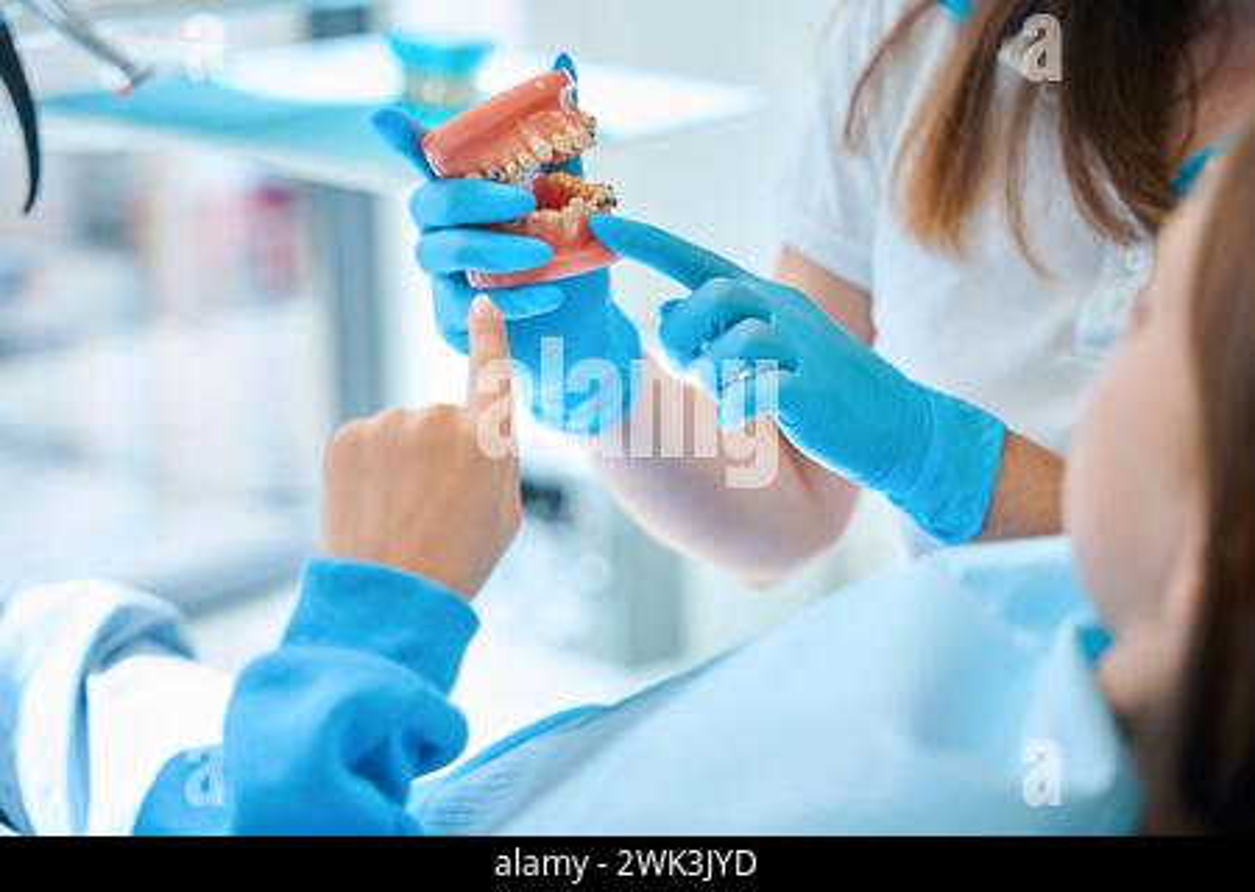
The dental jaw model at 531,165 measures 0.2 ft across.
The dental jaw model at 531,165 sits 4.0 ft from the camera.
